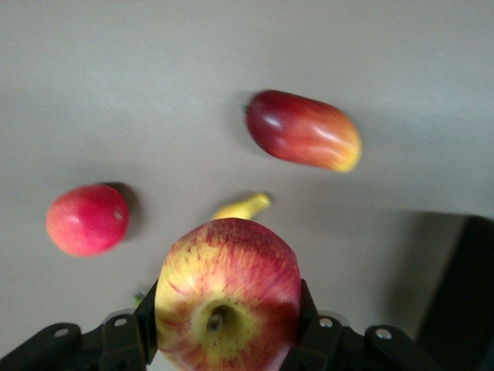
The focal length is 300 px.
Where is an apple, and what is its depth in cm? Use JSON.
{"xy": [227, 299], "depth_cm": 11.6}
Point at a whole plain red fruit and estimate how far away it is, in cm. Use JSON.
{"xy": [88, 218], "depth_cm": 29.4}
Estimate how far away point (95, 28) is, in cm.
30.6
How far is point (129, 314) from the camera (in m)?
0.119
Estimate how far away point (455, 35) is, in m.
0.299
